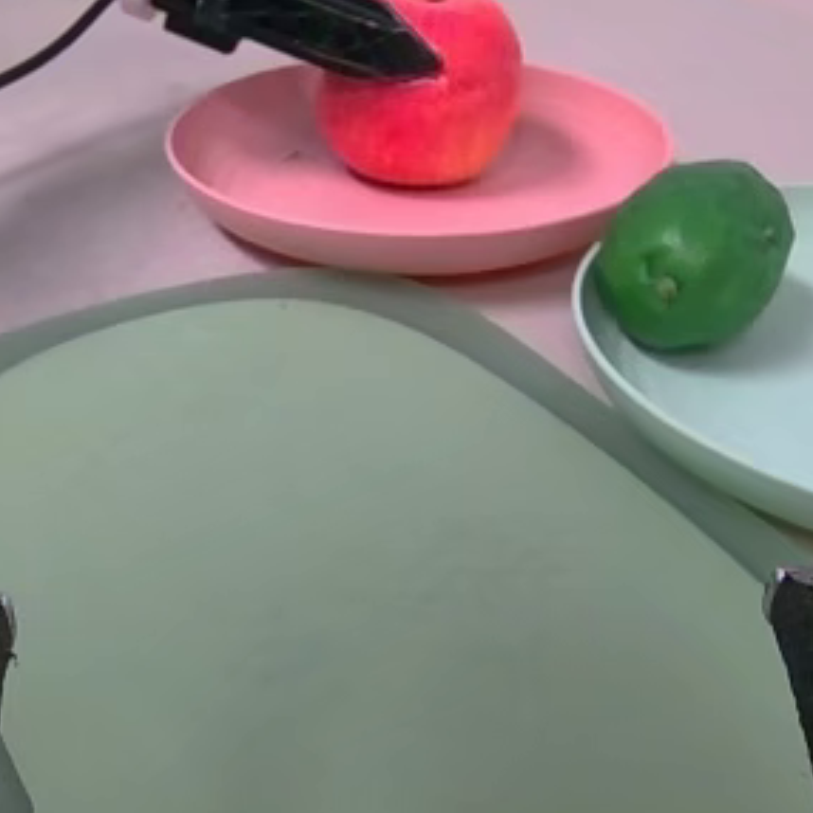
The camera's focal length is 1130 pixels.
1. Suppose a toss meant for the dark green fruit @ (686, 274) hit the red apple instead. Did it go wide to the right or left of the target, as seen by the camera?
Left.
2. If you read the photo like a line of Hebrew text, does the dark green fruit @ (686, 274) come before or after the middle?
Before.
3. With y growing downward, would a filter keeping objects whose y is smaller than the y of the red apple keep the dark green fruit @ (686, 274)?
No.
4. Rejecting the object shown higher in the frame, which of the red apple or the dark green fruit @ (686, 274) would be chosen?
The dark green fruit.
